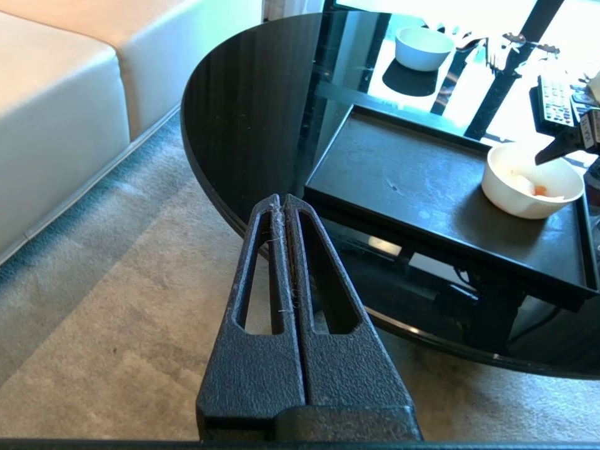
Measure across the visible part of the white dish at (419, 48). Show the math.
Actual span ≈ 11.7 cm
Edges: (395, 48), (451, 50)
Apparent span = √((451 − 395)² + (50 − 48)²) = 56 px
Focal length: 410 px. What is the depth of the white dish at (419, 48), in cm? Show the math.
Distance from the camera = focal length × actual span ÷ apparent span = 410 × 11.7 ÷ 56 = 85.7 cm
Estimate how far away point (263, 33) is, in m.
0.888
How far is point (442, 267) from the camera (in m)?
0.484
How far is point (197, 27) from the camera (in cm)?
115.4
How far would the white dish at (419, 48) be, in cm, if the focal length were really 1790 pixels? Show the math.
Distance from the camera = focal length × actual span ÷ apparent span = 1790 × 11.7 ÷ 56 = 374.0 cm
